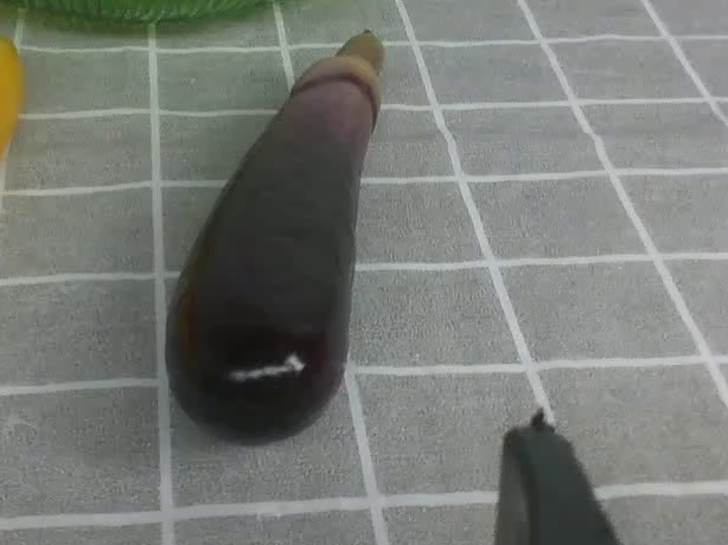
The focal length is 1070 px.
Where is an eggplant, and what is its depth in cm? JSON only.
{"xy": [256, 350], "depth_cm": 23.0}
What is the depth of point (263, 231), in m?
0.259
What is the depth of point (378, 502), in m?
0.250
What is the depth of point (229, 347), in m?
0.232
